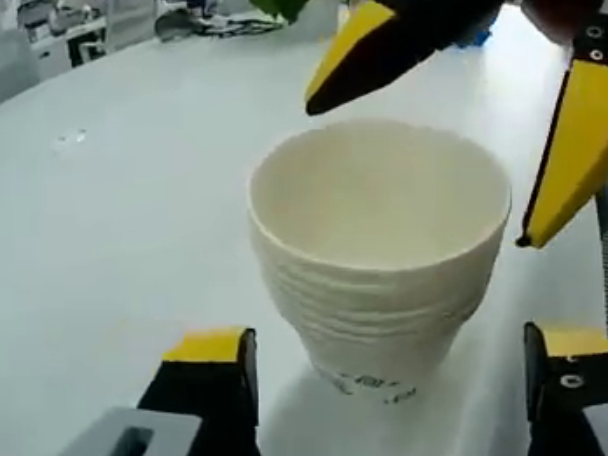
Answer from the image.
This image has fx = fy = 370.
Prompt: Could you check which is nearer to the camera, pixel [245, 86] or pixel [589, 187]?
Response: Pixel [589, 187] is in front.

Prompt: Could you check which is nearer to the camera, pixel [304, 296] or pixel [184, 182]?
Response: Pixel [304, 296] is in front.

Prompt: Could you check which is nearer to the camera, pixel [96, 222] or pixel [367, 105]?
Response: Pixel [96, 222] is in front.

